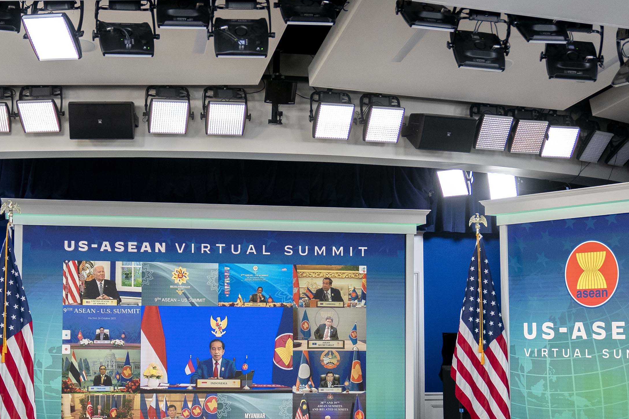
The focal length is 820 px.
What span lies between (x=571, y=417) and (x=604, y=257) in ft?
5.46

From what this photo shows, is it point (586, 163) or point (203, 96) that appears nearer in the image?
point (203, 96)

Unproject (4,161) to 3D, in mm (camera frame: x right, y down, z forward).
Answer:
(-3679, -570, 9459)

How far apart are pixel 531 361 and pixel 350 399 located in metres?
2.14

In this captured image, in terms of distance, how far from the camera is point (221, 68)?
7.58 metres

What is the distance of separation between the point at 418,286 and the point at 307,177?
2.16 meters

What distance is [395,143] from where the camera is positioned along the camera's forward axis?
29.2 feet

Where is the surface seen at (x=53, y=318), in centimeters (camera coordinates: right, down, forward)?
(-296, 123, 899)

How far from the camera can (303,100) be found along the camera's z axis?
867 cm

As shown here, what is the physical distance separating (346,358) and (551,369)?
2.33 metres

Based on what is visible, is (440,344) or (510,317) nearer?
(510,317)

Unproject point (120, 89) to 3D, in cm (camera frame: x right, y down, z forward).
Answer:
(-197, -121, 824)

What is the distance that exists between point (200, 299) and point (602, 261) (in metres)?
4.34

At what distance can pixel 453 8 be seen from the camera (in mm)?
6425

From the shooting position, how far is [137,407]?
905cm

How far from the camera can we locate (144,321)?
9191 millimetres

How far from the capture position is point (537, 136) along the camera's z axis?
29.8 ft

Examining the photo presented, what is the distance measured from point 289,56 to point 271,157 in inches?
42.5

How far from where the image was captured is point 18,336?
7215 millimetres

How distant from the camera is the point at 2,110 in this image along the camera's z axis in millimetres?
7950

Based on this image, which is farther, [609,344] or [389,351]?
[389,351]
